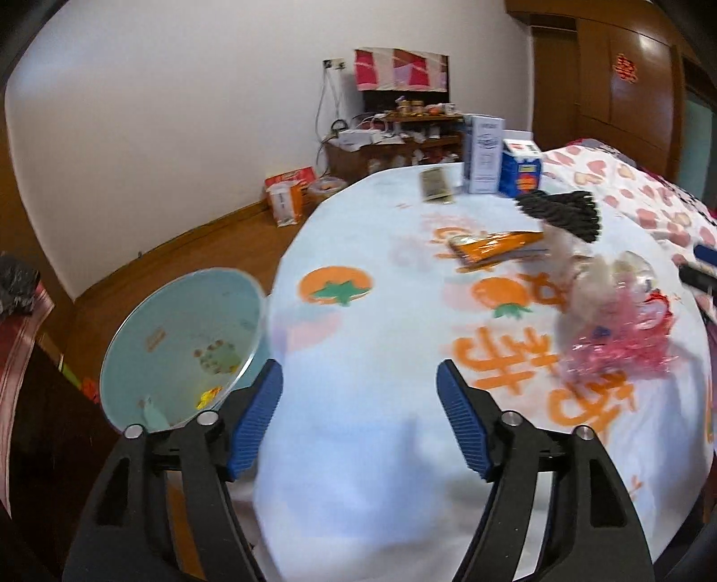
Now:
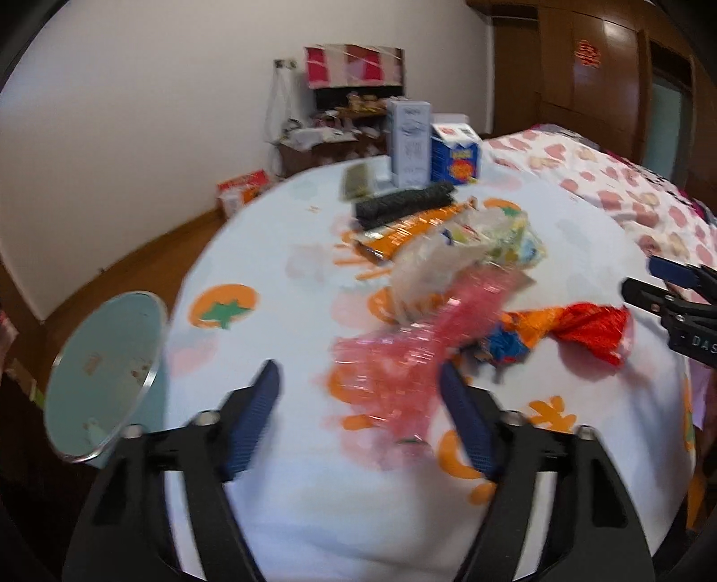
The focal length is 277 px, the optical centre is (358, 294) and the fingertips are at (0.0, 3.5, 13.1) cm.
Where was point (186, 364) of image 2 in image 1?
[306, 337]
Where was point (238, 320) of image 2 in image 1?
[357, 299]
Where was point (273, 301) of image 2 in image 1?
[386, 285]
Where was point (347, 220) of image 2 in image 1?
[436, 219]
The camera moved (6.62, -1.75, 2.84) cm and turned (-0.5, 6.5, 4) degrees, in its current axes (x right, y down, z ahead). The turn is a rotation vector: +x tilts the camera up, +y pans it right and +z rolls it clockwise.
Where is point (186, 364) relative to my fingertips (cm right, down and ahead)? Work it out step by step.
Match in image 1: (306, 337)
Lens distortion: too large to triangulate
Estimated depth ≈ 16.8 cm
Right of the camera ≈ -12.5 cm
Down from the camera ≈ 5.1 cm
Offset = (right, down, depth) - fingertips = (-12.5, 5.1, 16.8) - (0.0, 3.5, 13.1) = (-12.5, 1.6, 3.7) cm
Between the fingers? no
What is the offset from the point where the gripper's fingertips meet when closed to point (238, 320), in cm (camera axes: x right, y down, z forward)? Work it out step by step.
Match in image 1: (357, 299)
Lens distortion: too large to triangulate
Estimated depth ≈ 19.9 cm
Right of the camera ≈ -9.3 cm
Down from the camera ≈ 2.0 cm
Offset = (right, down, depth) - fingertips = (-9.3, 2.0, 19.9) - (0.0, 3.5, 13.1) = (-9.3, -1.5, 6.8) cm
Between the fingers? no
